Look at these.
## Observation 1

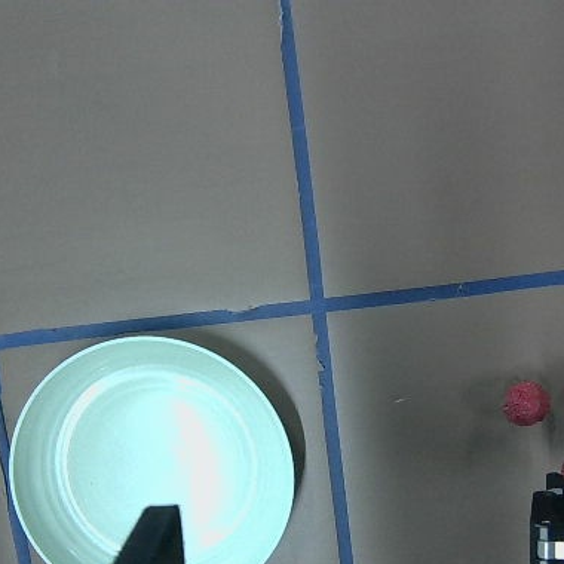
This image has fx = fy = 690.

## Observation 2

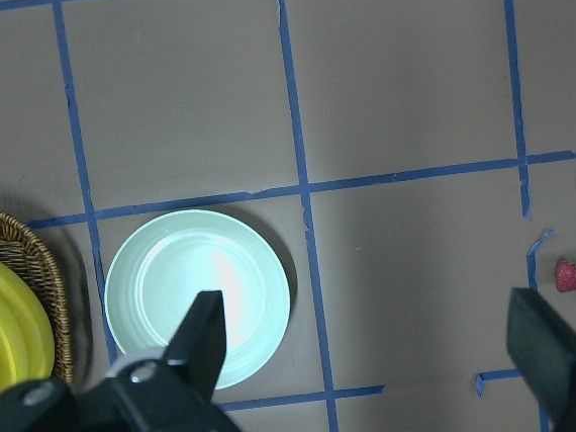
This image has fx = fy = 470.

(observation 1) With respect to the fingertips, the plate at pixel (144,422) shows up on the left side of the frame.
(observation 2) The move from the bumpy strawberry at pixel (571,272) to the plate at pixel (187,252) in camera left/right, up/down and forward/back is 41.0 centimetres left, 1.9 centimetres up and 2.1 centimetres forward.
